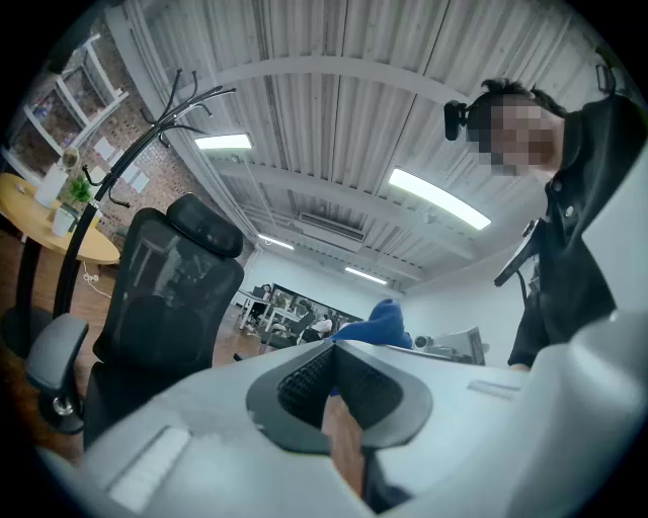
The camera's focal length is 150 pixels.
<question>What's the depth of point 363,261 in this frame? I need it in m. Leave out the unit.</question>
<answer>3.735</answer>
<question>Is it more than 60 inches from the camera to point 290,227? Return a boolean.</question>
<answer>True</answer>
